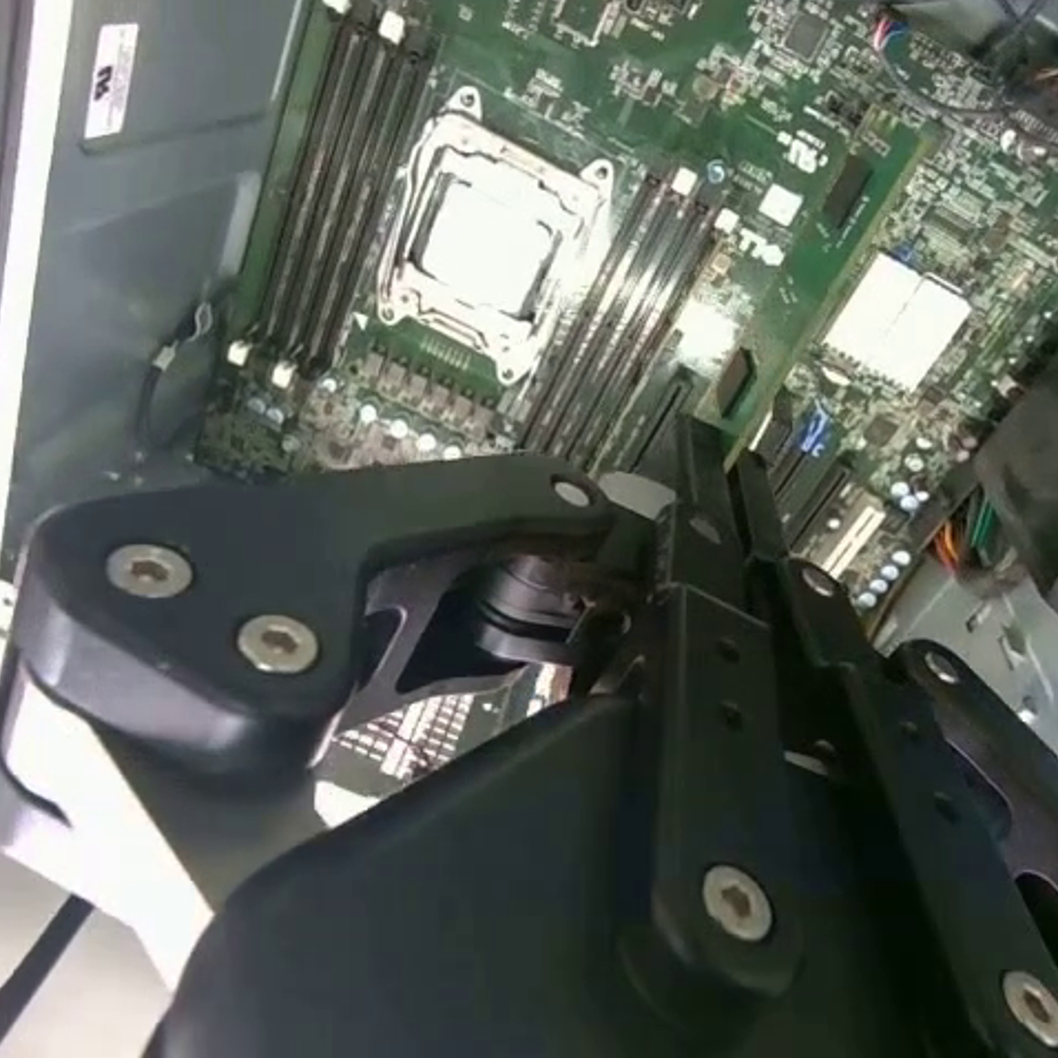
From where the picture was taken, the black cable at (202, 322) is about 0.360 m away.
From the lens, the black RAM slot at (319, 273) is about 0.362 m away.
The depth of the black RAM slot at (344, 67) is 0.324 m.
